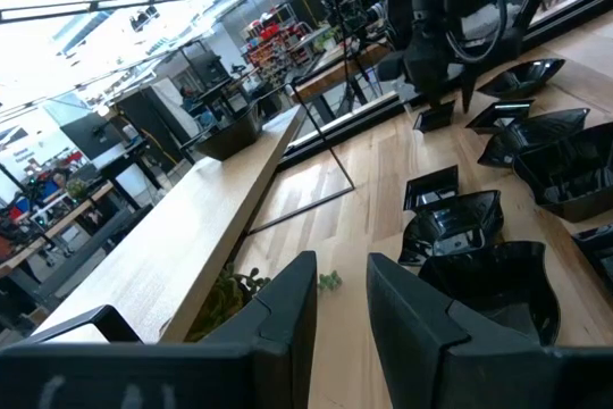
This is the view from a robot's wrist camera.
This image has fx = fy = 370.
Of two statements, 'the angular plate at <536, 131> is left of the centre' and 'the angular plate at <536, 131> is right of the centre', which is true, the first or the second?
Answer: the second
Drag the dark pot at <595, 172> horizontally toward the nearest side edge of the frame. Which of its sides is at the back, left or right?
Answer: left
